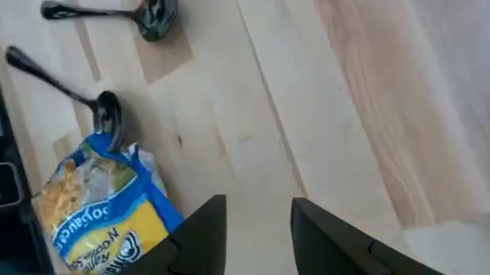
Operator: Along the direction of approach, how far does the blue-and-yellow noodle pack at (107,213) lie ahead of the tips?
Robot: 9.8 centimeters
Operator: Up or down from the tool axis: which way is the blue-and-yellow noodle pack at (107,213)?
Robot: down
